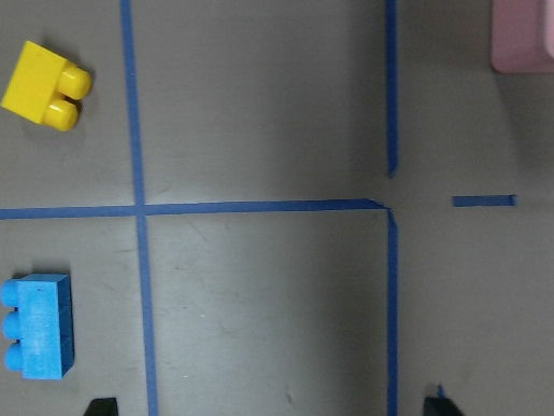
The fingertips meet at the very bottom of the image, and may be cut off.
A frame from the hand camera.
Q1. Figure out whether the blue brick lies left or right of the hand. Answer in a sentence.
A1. The lateral correction needed for the blue brick is to the left.

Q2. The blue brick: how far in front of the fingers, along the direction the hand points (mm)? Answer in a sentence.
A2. Only counting the approach direction, the blue brick is forward of the fingertip plane by 295 mm.

